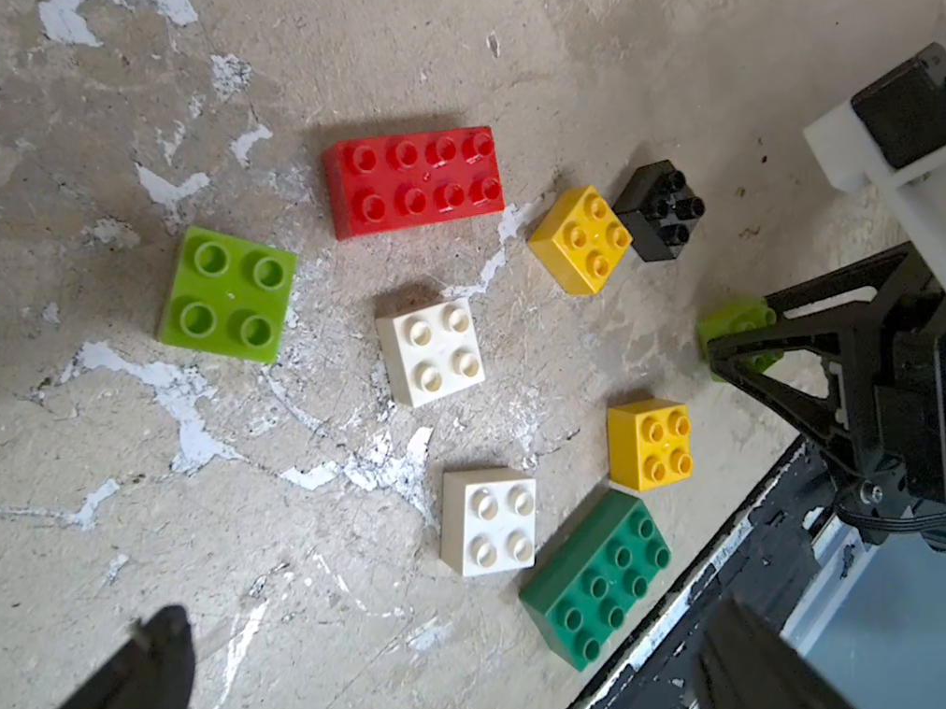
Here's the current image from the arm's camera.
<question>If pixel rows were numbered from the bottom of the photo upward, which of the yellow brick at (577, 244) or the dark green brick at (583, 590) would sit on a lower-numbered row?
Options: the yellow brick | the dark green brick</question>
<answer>the dark green brick</answer>
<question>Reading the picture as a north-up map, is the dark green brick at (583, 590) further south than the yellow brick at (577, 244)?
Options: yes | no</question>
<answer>yes</answer>
